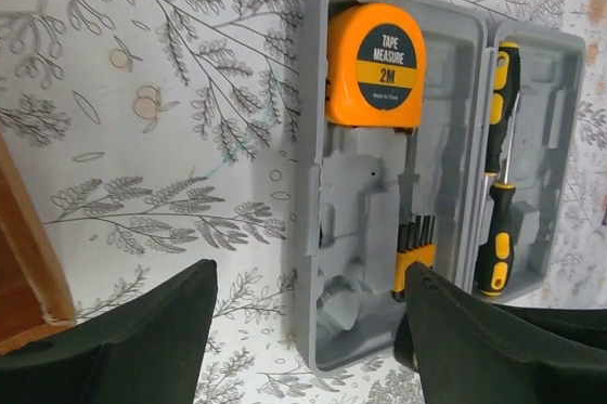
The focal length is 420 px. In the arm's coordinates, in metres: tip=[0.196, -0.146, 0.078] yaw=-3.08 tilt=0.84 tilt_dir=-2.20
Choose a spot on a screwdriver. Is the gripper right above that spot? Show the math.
Screwdriver: at (495, 253)
Spot straight below the gripper: (226, 224)
Offset right in the image: about 0.192 m
Offset up in the image: about -0.048 m
Image right, in the arm's axes = (cos(yaw), sin(yaw)) = (cos(-3.08), sin(-3.08)) = (-0.998, -0.062)
Image up, in the arm's axes = (-sin(yaw), cos(yaw)) = (0.062, -0.998)
Move = offset right * image right + offset up * image up = 0.192 * (-0.998, -0.062) + (-0.048) * (0.062, -0.998) = (-0.195, 0.036) m
Target = tip + move = (0.196, -0.146) + (-0.195, 0.036) = (0.001, -0.110) m
Length of the move = sqrt((-0.195)^2 + 0.036^2) = 0.198 m
Lined up (within 0.02 m)? 0.198 >= 0.02, so no
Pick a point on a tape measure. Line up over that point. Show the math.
Tape measure: at (375, 49)
Spot straight below the gripper: (226, 224)
Offset right in the image: about 0.066 m
Offset up in the image: about 0.081 m
Image right, in the arm's axes = (cos(yaw), sin(yaw)) = (cos(-3.08), sin(-3.08)) = (-0.998, -0.062)
Image up, in the arm's axes = (-sin(yaw), cos(yaw)) = (0.062, -0.998)
Move = offset right * image right + offset up * image up = 0.066 * (-0.998, -0.062) + 0.081 * (0.062, -0.998) = (-0.061, -0.085) m
Target = tip + move = (0.196, -0.146) + (-0.061, -0.085) = (0.135, -0.231) m
Length of the move = sqrt((-0.061)^2 + (-0.085)^2) = 0.105 m
Already lined up (within 0.02 m)? 0.105 >= 0.02, so no
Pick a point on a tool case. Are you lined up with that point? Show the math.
Tool case: at (365, 178)
Spot straight below the gripper: (226, 224)
Offset right in the image: about 0.077 m
Offset up in the image: about 0.016 m
Image right, in the arm's axes = (cos(yaw), sin(yaw)) = (cos(-3.08), sin(-3.08)) = (-0.998, -0.062)
Image up, in the arm's axes = (-sin(yaw), cos(yaw)) = (0.062, -0.998)
Move = offset right * image right + offset up * image up = 0.077 * (-0.998, -0.062) + 0.016 * (0.062, -0.998) = (-0.076, -0.021) m
Target = tip + move = (0.196, -0.146) + (-0.076, -0.021) = (0.120, -0.167) m
Length of the move = sqrt((-0.076)^2 + (-0.021)^2) = 0.079 m
Lined up (within 0.02 m)? 0.079 >= 0.02, so no
